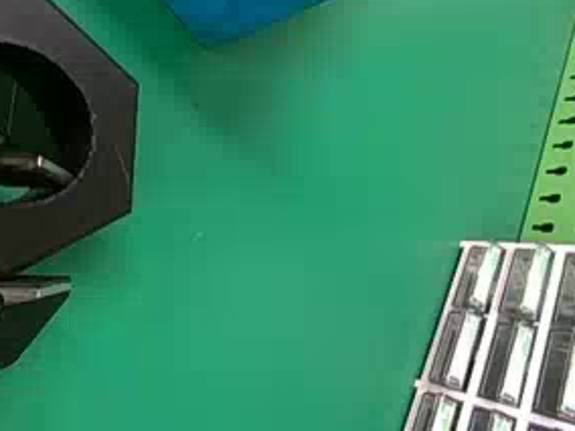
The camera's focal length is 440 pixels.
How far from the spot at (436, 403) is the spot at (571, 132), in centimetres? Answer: Estimated: 47.4 centimetres.
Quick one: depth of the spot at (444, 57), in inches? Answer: About 16.4 inches.
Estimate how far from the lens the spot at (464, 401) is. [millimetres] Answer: Its depth is about 394 millimetres.
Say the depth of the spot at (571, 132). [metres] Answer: Depth: 0.662 metres.
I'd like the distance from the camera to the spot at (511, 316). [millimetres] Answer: 417 millimetres, roughly.
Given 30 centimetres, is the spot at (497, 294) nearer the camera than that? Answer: no
